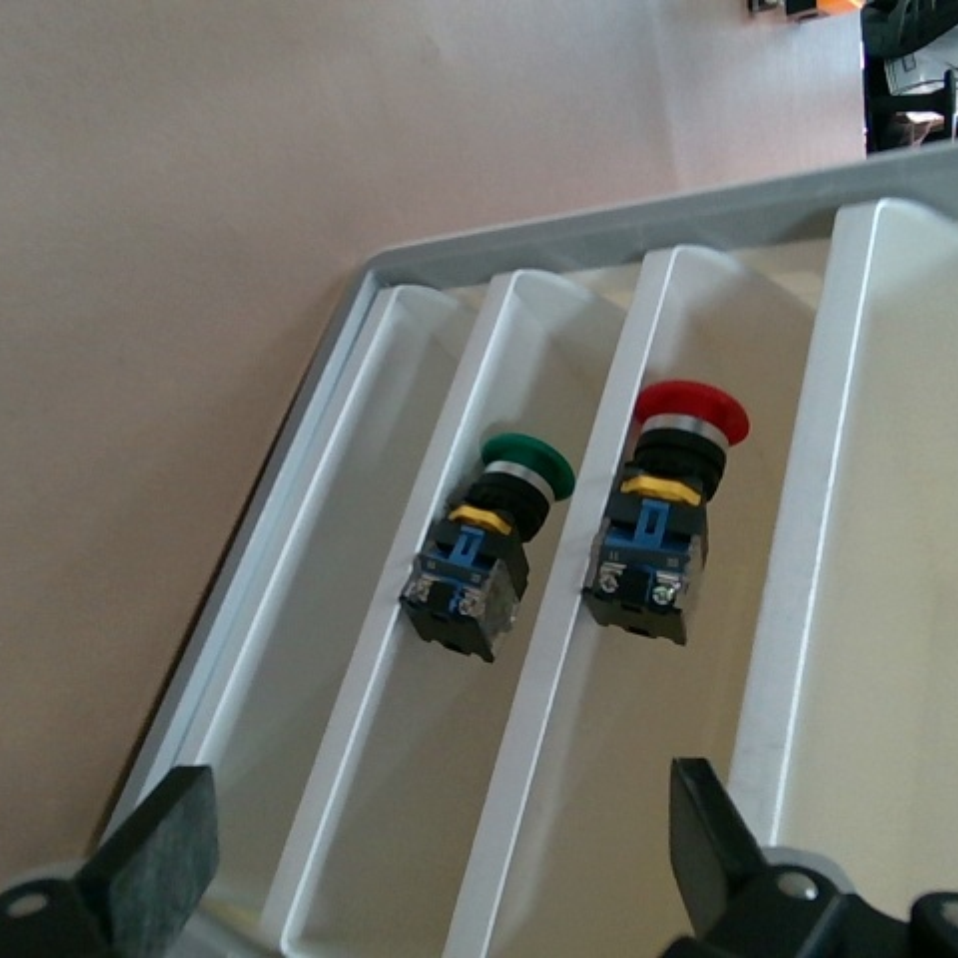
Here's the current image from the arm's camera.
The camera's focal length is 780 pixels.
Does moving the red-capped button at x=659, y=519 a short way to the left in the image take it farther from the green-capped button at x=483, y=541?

no

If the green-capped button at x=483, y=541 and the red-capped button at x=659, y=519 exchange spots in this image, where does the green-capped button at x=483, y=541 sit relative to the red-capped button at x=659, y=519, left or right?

right

